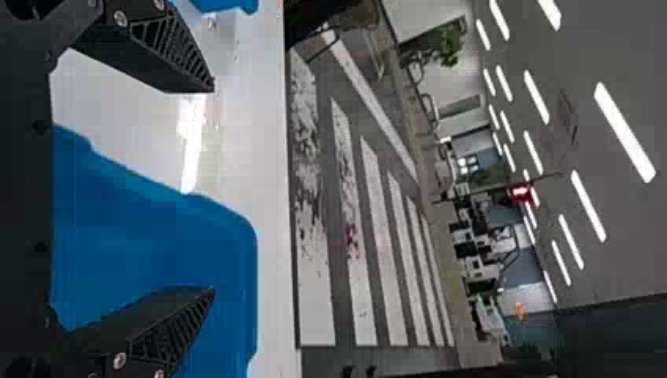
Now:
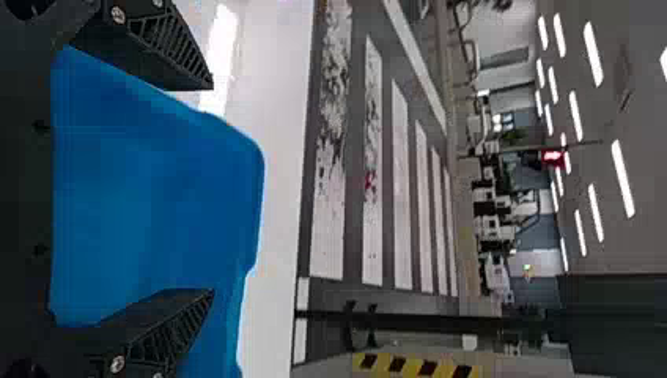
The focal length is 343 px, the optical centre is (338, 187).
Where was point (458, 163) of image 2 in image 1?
[433, 208]
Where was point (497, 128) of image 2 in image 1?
[464, 170]
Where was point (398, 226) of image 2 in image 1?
[385, 279]
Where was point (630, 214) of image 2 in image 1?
[602, 239]
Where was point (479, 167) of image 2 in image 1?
[453, 210]
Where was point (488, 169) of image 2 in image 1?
[462, 210]
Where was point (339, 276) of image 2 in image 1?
[331, 342]
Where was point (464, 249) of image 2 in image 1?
[454, 294]
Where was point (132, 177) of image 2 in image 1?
[111, 270]
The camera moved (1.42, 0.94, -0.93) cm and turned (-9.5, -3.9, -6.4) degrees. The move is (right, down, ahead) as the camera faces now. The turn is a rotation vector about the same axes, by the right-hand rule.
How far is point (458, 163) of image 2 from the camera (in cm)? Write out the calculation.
In image 1: (433, 208)
Lens distortion: small
Corrected for the turn = (433, 208) rotated by (9.5, 3.9, 6.4) degrees = (459, 163)
Shift in x = 459 - 458 = 1 px, too small to triangulate
Estimated depth: about 672.2 cm
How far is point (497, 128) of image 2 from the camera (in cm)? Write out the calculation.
In image 1: (464, 170)
Lens distortion: small
Corrected for the turn = (464, 170) rotated by (9.5, 3.9, 6.4) degrees = (498, 127)
Shift in x = 498 - 497 = 1 px, too small to triangulate
Estimated depth: about 766.4 cm
